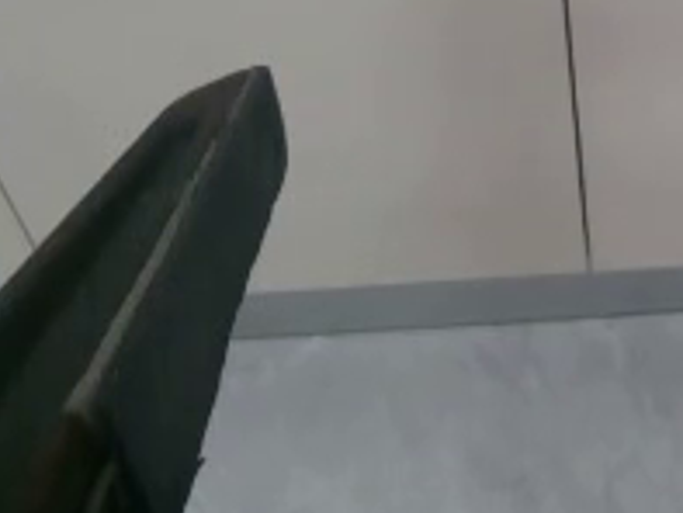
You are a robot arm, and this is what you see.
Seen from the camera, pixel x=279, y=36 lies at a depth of 741mm.
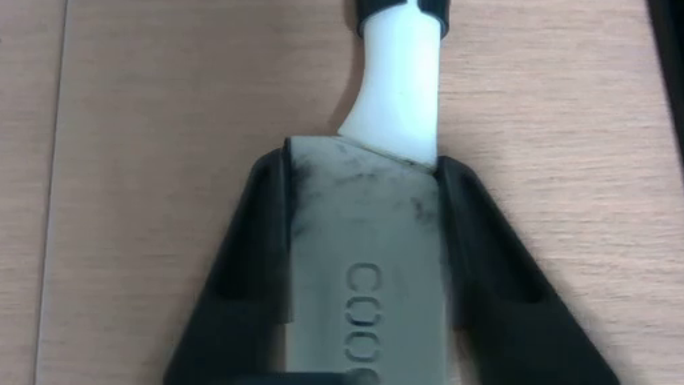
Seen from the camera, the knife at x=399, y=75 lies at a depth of 128mm.
